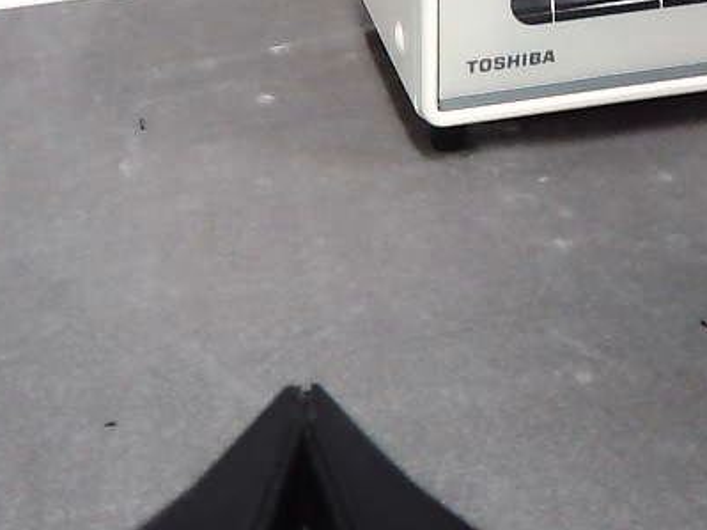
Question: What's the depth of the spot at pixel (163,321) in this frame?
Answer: 32.3cm

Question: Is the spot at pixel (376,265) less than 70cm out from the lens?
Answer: Yes

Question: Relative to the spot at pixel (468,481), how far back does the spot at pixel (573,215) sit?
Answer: 11.6cm

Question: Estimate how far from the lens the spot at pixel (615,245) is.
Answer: 34.8cm

